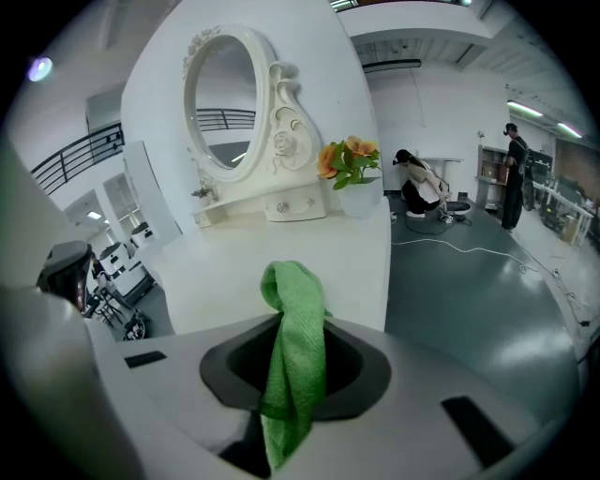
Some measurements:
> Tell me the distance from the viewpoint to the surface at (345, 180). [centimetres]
20.6 cm
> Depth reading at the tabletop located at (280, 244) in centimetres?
25.2 cm
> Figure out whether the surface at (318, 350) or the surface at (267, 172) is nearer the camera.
the surface at (318, 350)
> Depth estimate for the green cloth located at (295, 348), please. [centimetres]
7.6 cm
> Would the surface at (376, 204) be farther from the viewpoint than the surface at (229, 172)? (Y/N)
N
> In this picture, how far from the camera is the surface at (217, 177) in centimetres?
53.6 cm
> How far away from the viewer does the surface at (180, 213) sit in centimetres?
113.8 cm
